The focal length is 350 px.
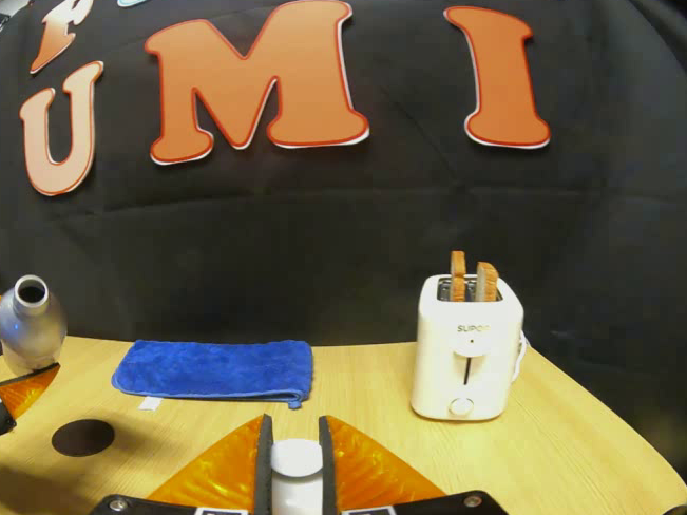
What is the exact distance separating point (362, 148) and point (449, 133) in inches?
5.54

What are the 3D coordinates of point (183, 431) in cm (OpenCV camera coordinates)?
(-19.1, 24.5, 33.0)

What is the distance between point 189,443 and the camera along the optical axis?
0.31m

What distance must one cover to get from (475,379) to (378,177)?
1.153 feet

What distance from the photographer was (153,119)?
1.574 ft

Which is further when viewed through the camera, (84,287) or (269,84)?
(84,287)

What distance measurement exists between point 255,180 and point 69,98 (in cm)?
49.3

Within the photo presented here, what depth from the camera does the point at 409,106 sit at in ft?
1.53

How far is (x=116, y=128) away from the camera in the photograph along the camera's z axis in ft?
1.58

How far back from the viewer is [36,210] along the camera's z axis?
20.47 inches

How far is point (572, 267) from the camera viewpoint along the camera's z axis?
52.6cm

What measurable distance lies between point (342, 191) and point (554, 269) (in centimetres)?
41.5

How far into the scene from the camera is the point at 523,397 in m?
0.38

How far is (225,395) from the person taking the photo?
0.41 metres

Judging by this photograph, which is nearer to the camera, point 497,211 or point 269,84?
point 269,84

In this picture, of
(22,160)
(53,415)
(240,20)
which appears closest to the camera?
(53,415)

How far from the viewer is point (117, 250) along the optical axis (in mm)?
548

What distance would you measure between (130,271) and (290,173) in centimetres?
38.0

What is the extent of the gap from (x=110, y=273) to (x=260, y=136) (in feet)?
1.41

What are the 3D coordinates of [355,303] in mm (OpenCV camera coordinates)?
(21, 90, 579)

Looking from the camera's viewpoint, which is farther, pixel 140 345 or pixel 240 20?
pixel 140 345

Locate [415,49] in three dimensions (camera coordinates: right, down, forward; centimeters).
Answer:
(12.9, -37.2, 43.0)

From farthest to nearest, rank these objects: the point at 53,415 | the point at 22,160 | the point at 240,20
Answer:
1. the point at 22,160
2. the point at 240,20
3. the point at 53,415
